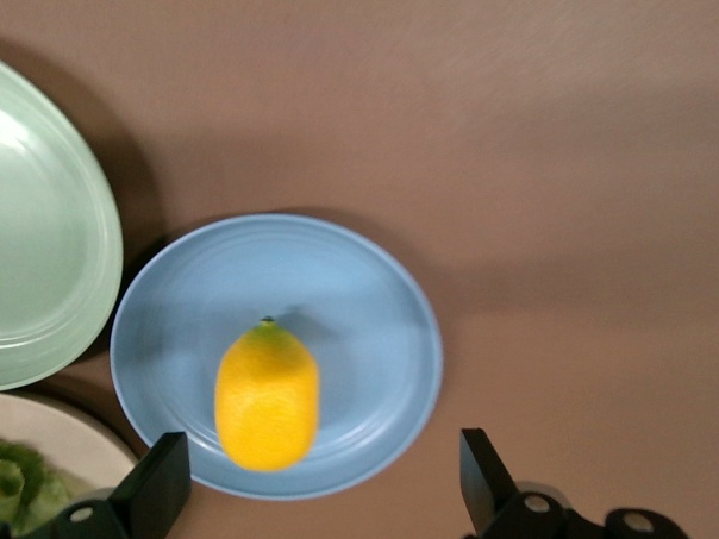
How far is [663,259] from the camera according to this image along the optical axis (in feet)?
0.97

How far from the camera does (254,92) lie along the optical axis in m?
0.25

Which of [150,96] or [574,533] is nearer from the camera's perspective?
[574,533]

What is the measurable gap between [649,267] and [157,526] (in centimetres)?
30.6

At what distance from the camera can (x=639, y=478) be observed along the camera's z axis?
1.166ft

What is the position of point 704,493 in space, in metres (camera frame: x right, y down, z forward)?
(0.273, 0.177, 0.364)

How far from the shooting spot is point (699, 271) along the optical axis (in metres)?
0.30

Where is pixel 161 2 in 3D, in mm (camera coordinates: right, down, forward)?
(-101, -136, 232)

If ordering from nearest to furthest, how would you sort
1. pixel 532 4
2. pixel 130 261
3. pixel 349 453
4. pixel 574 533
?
pixel 574 533 → pixel 532 4 → pixel 130 261 → pixel 349 453

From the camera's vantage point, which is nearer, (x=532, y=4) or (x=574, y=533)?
(x=574, y=533)

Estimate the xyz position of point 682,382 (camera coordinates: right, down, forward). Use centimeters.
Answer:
(23.1, 8.1, 32.8)

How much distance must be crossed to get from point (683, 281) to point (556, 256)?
9.1 centimetres

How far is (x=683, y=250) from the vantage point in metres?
0.29

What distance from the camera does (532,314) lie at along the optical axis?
0.30m

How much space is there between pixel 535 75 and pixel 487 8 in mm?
44

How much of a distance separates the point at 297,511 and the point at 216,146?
0.888 feet

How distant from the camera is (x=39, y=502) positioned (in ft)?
1.06

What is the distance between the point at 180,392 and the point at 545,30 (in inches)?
11.88

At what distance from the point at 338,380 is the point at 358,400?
0.02 metres

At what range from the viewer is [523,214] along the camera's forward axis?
28.0 centimetres

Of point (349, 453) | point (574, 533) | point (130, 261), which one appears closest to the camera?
point (574, 533)

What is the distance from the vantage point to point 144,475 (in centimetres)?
12.0

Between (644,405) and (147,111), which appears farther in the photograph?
(644,405)
